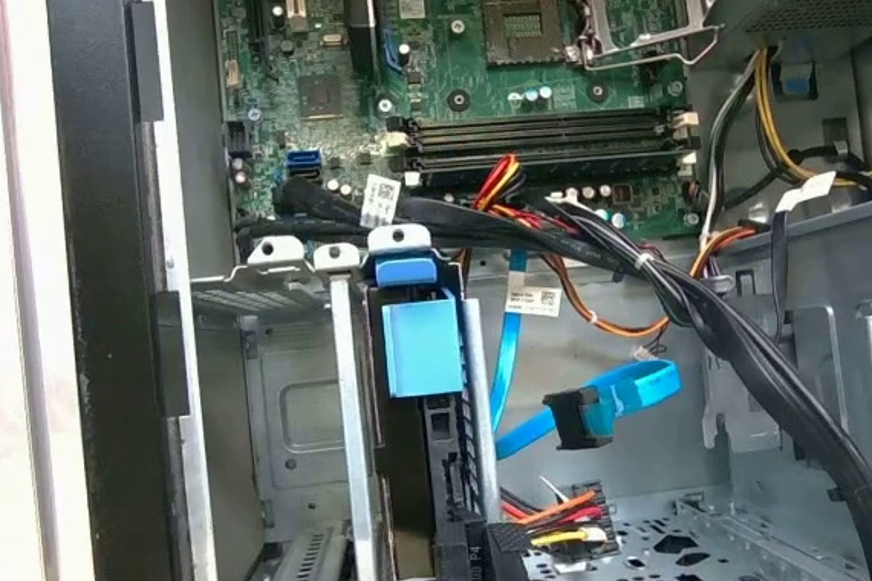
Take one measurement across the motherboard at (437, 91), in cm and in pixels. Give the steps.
Real size ≈ 24.4 cm
Edge pixels: (224, 91), (686, 91)
Apparent size = 686 − 224 = 462 px
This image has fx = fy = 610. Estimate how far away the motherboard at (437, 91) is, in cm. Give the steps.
Depth = focal length × real size ÷ apparent size = 610 × 24.4 ÷ 462 = 32.2 cm
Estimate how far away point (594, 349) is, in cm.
33.5
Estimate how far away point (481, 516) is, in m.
0.18
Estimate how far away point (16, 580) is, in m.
0.31
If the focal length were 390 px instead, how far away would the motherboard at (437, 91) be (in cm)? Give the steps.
Depth = focal length × real size ÷ apparent size = 390 × 24.4 ÷ 462 = 20.6 cm
